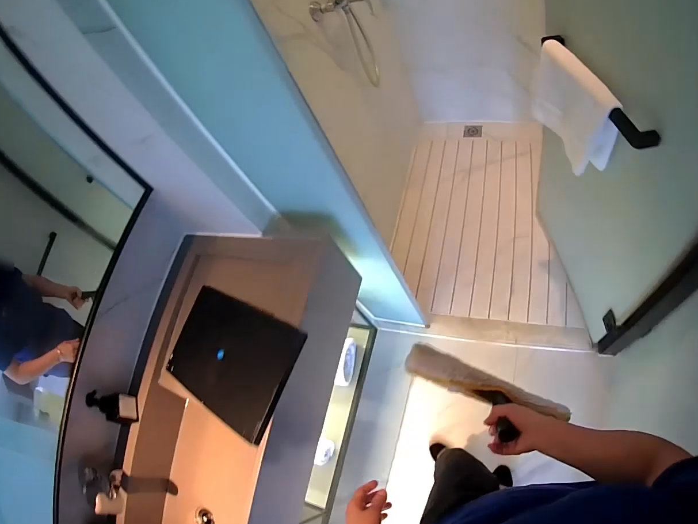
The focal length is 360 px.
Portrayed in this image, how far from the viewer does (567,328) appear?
1168 mm

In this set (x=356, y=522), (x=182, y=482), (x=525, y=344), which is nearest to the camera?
(x=356, y=522)

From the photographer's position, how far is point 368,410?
1.30 metres

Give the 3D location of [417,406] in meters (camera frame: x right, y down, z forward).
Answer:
(0.250, 0.541, 1.232)

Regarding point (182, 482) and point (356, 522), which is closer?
point (356, 522)

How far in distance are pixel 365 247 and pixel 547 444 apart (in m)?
0.60

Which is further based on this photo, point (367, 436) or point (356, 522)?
point (367, 436)

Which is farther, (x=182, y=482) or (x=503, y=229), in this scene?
(x=503, y=229)

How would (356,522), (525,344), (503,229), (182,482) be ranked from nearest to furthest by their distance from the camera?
(356,522)
(182,482)
(525,344)
(503,229)

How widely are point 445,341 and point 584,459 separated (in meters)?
1.02

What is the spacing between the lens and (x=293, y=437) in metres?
0.63

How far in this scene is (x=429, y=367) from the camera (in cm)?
59.4

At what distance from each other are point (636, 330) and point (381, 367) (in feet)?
3.13

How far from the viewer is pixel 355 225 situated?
79.1cm

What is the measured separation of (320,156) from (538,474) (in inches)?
47.41

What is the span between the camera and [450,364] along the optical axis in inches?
23.31

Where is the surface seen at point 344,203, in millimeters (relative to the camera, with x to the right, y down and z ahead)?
(-9, -120, 720)

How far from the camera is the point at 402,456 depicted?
116.3 cm

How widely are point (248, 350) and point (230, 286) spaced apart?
17.5cm

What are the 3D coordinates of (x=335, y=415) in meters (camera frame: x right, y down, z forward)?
(-0.050, 0.481, 1.039)

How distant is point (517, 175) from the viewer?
155.4cm

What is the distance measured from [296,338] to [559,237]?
47.69 inches

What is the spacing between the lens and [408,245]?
1.60 m
